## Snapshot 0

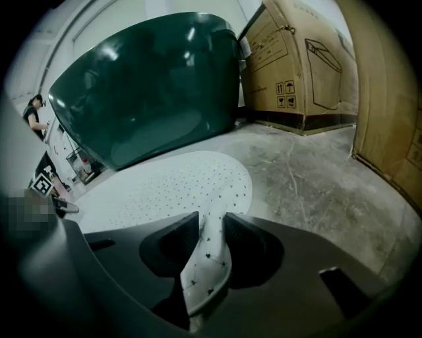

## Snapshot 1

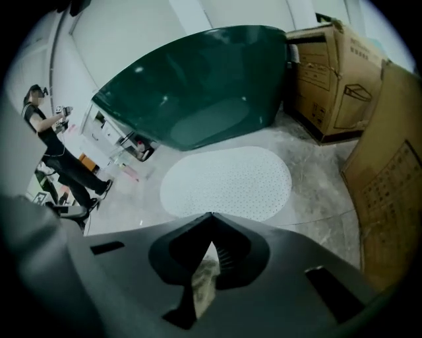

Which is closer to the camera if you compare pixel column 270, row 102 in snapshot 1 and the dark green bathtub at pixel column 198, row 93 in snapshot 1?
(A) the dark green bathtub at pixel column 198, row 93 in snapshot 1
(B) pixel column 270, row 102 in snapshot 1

(A)

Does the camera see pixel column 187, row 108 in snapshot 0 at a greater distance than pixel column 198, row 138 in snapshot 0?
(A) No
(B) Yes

(A)

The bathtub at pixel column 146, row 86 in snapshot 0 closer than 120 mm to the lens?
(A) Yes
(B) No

(B)

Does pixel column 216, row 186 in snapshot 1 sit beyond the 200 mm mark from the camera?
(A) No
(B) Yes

(B)

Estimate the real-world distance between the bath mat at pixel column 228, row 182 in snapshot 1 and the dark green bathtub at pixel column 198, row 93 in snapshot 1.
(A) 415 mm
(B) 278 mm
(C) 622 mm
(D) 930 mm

(A)

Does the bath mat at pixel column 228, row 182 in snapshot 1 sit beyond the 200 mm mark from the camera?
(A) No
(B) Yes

(B)

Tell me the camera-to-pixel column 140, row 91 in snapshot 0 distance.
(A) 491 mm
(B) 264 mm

(B)

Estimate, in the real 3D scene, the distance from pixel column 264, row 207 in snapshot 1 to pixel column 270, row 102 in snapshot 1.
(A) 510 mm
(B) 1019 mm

(A)

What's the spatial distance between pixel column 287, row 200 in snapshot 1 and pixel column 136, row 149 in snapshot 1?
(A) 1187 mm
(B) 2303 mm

(A)

